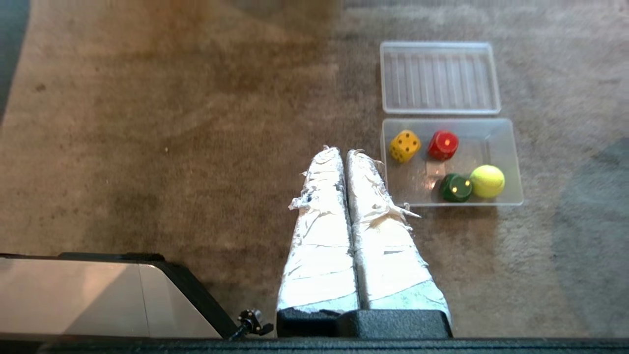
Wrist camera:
Prompt: how far the yellow die located at (405, 146) from the flat ribbed lid located at (439, 77)
In inches, please. Return JSON.
Response: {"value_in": 9.0}

Prompt: Would you say the spot at (144, 291) or the tennis ball located at (487, 180) is farther from the camera? Return JSON.
Response: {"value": "tennis ball located at (487, 180)"}

Prompt: Need depth of the yellow die located at (405, 146) from the camera. In inches, please. Return JSON.
Response: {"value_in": 26.0}

Prompt: Work out how far the green die located at (456, 188) is from the red die located at (442, 144). In inches, please. Return JSON.
Response: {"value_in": 3.8}

